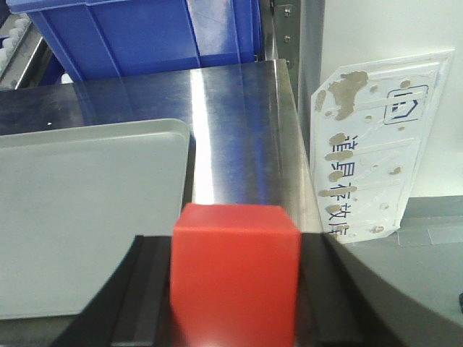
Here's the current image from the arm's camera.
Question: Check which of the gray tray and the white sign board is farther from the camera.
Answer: The white sign board.

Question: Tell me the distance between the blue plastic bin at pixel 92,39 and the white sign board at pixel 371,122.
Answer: Approximately 0.637 metres.

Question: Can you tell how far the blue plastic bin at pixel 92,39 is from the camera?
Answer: Approximately 0.541 metres.

